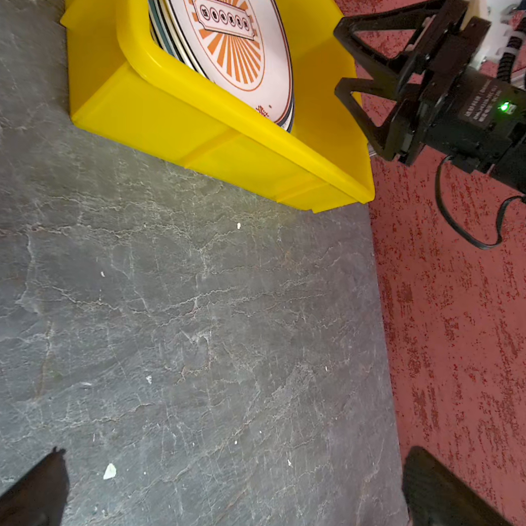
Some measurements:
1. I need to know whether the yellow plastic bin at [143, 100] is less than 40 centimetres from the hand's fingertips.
Yes
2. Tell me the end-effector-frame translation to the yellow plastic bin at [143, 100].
Left by 5.8 centimetres, then up by 8.1 centimetres, then forward by 17.3 centimetres
